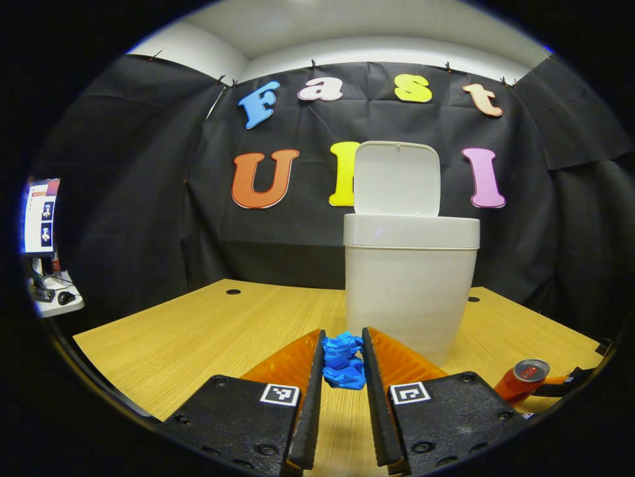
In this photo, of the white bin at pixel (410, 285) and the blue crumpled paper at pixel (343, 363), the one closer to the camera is the blue crumpled paper.
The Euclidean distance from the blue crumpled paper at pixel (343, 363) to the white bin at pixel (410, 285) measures 157 mm.
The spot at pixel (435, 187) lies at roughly 375 mm from the camera.
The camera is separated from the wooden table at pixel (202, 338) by 350 mm.
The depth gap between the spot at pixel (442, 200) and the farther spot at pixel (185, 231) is 182 mm.
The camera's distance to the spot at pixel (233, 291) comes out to 663 mm.
